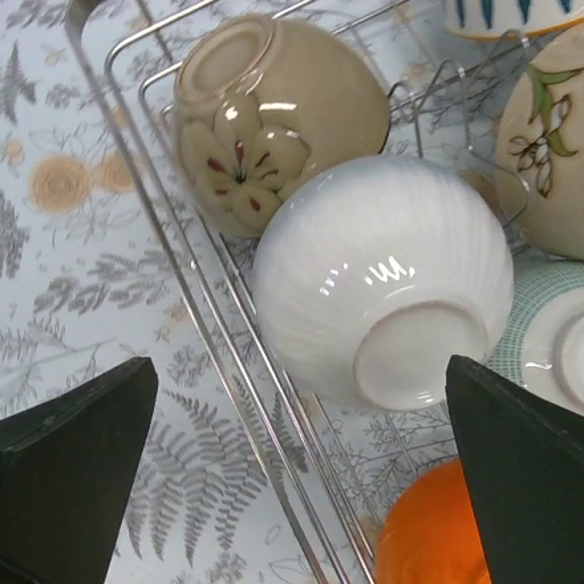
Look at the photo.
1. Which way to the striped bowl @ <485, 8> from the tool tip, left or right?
right
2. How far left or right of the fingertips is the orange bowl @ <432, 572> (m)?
right by 0.058m
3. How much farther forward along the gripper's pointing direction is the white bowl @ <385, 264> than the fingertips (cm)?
4.9cm
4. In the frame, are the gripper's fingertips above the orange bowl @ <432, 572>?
yes
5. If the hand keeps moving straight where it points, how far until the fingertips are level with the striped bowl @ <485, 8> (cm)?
18.5cm
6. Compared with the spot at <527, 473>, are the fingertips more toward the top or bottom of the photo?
top
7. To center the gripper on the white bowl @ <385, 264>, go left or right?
right
